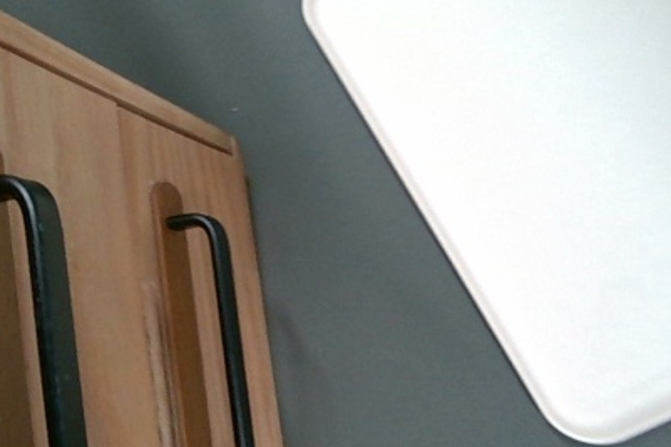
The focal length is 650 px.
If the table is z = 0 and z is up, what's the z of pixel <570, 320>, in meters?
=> Its height is 0.000m.
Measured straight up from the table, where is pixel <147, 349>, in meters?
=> Its height is 0.173m.
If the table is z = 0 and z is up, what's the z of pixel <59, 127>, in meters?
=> Its height is 0.215m.
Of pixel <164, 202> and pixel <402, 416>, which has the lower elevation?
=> It's pixel <402, 416>.
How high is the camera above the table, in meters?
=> The camera is at 0.447m.
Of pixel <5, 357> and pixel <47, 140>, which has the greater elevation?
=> It's pixel <5, 357>.
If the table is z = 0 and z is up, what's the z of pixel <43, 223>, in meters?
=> It's 0.265m up.
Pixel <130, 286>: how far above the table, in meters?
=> It's 0.180m up.
